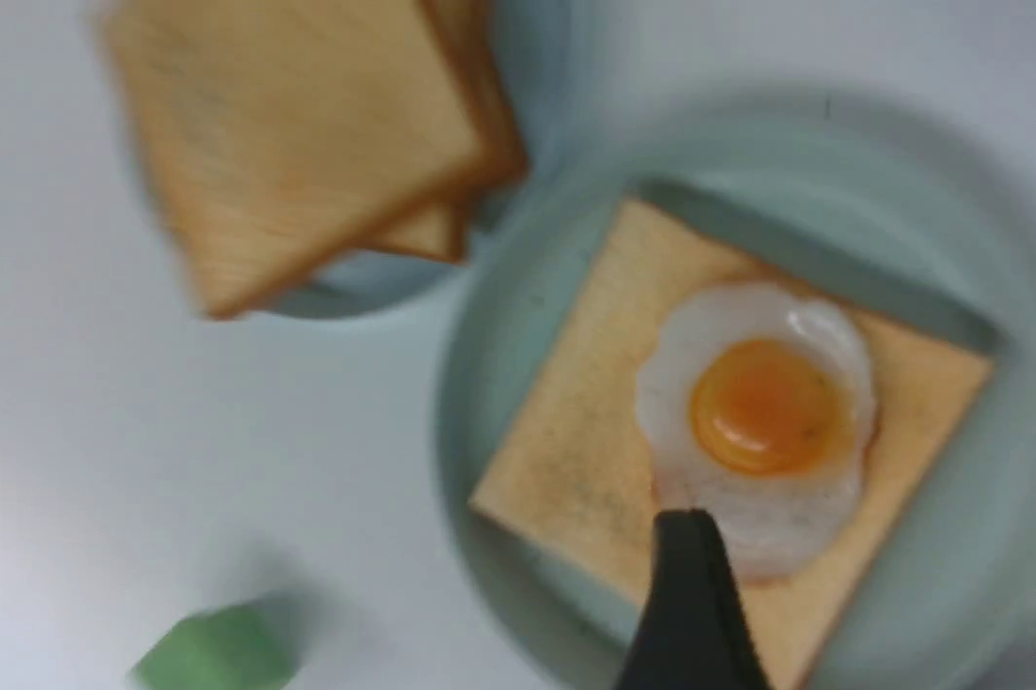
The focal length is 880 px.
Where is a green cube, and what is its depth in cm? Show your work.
Position in the image: (217, 657)
Edge pixels: (149, 651), (285, 651)
Size in pixels = 285 - 149 = 136 px
Physical size ≈ 4.6 cm
Depth = focal length · physical size / size in pixels = 880 · 4.6 / 136 = 29.8 cm
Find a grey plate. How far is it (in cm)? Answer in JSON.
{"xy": [937, 611], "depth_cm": 25.4}
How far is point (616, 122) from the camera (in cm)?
29.5
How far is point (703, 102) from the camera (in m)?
0.286
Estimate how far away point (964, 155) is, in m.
0.259
